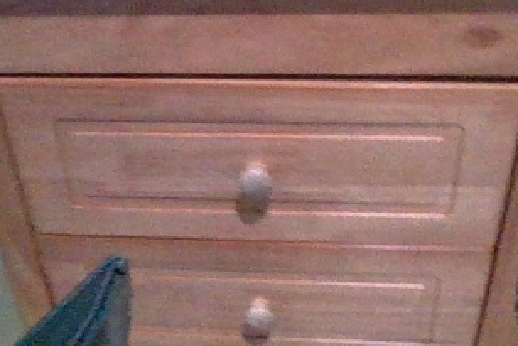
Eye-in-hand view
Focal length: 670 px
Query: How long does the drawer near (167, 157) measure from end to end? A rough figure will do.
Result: 38 cm, roughly.
